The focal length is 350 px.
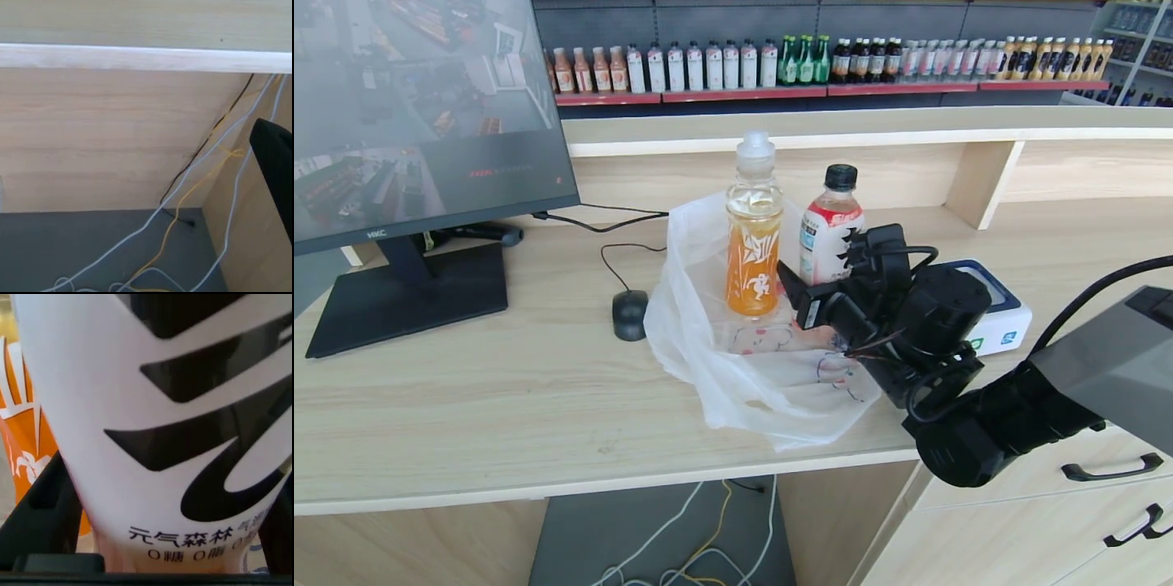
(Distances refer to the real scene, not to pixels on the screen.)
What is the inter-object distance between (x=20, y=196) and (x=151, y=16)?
0.94 m

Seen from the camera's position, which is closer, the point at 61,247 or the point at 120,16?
the point at 120,16

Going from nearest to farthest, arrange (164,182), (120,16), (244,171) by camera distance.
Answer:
(120,16)
(244,171)
(164,182)

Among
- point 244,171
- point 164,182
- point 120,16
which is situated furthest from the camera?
point 164,182

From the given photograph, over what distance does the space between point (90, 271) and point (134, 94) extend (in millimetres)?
566

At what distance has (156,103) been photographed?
0.92 meters

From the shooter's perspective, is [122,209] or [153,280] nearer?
[153,280]

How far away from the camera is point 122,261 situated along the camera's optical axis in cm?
111.8

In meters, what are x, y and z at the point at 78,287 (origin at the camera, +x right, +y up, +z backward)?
(-0.204, -0.425, -1.039)

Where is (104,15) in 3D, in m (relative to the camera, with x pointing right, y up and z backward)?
(-0.033, 0.101, -0.274)

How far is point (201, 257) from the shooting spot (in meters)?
1.19

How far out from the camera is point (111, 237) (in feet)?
3.79

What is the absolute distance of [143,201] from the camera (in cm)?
121.7

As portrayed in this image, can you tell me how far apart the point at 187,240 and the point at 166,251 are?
0.09 metres

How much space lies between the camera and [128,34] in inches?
10.18

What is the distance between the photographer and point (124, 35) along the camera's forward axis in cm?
25.6

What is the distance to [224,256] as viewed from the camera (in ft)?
3.81

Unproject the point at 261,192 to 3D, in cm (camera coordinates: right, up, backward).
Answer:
(29.3, -12.4, -97.7)

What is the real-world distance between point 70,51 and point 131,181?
91.3 cm

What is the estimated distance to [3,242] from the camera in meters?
1.06

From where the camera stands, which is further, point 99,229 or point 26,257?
point 99,229

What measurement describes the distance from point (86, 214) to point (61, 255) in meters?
0.17

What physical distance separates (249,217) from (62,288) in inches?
22.60
